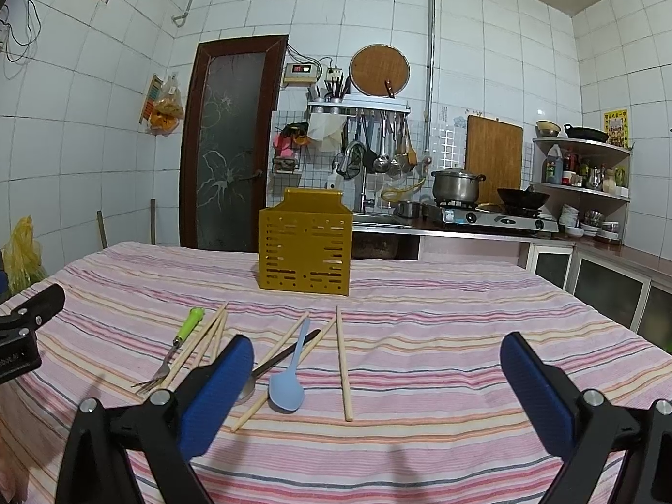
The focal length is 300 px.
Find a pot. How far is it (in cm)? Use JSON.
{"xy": [457, 186], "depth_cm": 141.0}
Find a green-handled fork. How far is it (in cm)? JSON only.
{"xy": [181, 341], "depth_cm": 27.0}
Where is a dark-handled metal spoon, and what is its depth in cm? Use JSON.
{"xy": [282, 355], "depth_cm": 28.1}
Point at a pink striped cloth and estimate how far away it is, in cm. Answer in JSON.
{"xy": [471, 317], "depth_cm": 40.0}
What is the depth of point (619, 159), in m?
1.431
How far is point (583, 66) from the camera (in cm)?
166.7
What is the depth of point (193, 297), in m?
0.386
